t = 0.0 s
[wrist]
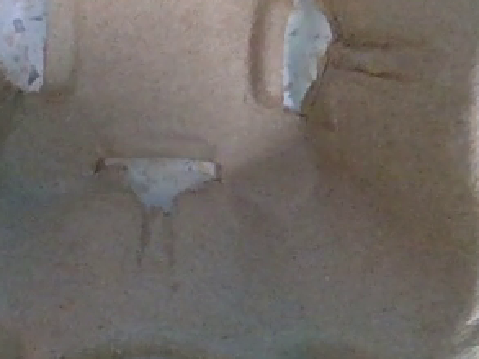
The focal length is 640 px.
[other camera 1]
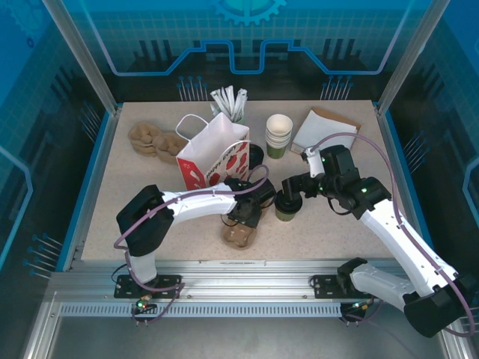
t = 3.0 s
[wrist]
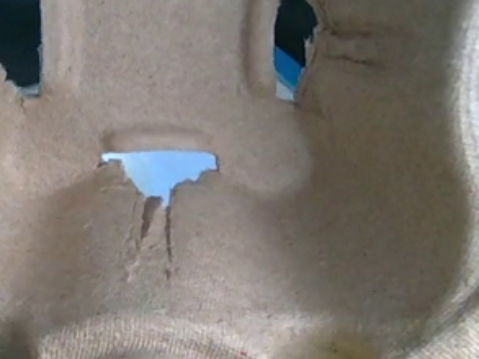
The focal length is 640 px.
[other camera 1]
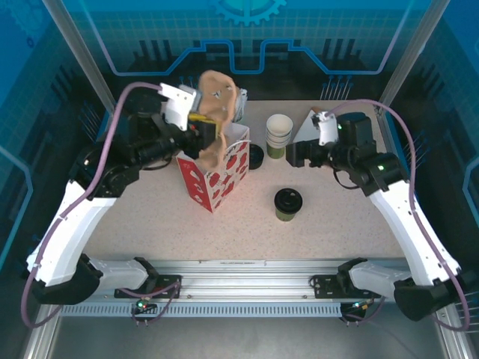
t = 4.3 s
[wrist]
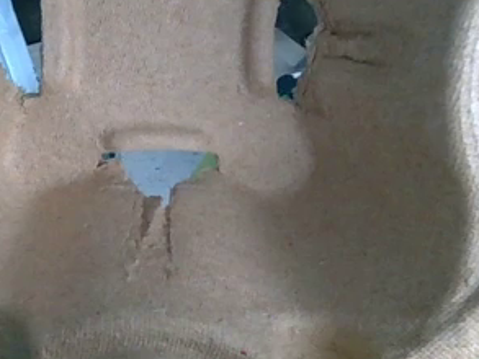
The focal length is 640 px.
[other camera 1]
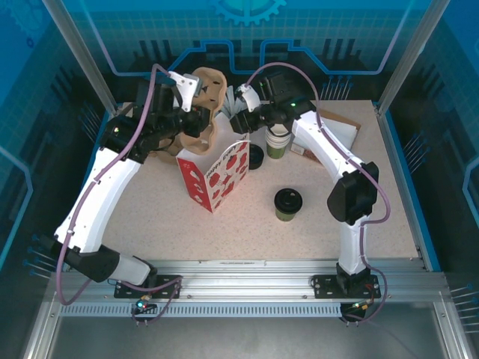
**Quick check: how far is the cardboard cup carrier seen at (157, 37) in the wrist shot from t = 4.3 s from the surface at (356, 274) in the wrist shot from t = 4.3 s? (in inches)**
about 2.0 in

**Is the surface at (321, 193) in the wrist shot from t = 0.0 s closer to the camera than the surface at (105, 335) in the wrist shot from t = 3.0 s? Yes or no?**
no

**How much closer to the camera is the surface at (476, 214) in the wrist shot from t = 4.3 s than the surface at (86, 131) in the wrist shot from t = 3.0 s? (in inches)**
1.2 in

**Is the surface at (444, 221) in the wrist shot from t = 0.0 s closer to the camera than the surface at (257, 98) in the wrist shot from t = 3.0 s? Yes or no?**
yes

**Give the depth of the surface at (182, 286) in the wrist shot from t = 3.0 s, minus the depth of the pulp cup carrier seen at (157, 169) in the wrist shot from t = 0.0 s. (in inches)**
-1.0 in

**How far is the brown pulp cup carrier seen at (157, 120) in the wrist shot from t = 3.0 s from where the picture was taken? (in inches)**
about 4.4 in

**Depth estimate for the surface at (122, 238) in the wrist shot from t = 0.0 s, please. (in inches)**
about 3.8 in

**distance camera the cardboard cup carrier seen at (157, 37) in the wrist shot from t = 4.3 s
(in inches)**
about 4.3 in

